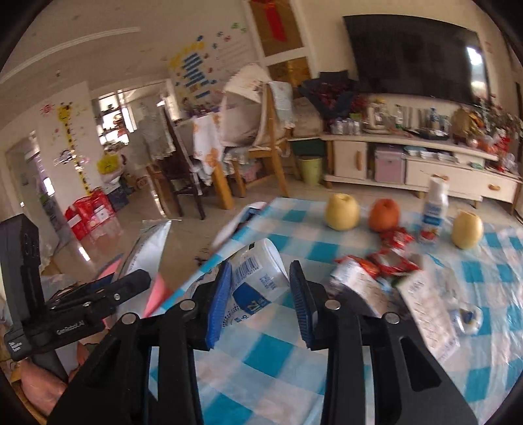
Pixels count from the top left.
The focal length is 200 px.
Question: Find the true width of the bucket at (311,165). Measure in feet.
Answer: 0.6 ft

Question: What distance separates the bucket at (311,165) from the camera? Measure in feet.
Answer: 5.2 ft

